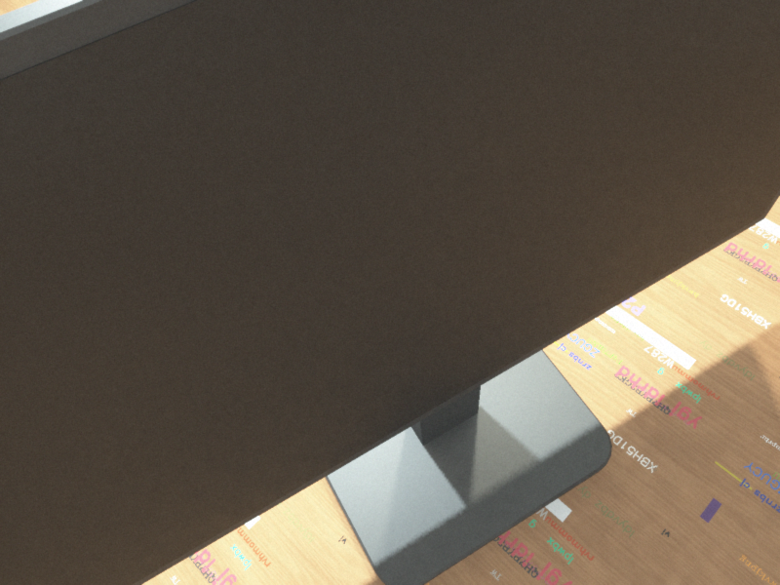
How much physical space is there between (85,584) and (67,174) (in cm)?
29.9

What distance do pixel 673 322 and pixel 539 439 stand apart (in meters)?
0.174

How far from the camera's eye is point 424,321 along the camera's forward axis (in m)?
0.346

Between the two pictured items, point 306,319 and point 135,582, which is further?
point 135,582

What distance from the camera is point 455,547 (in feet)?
1.652

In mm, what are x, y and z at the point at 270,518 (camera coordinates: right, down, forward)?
(-98, 185, 536)

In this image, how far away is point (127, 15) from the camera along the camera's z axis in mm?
148

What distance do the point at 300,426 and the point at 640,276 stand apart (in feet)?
0.884

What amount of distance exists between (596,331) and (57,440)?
46.8cm

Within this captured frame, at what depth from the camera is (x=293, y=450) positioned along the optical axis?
0.386 metres

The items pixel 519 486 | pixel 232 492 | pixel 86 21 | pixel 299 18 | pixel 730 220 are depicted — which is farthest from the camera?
pixel 519 486

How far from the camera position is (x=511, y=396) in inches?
22.15

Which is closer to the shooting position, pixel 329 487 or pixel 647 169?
pixel 647 169

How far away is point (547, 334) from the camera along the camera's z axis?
1.526 ft

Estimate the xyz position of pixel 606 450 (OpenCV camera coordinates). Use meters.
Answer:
(0.177, 0.129, 0.532)

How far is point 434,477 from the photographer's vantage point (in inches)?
20.96

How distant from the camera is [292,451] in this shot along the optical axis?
0.386 m

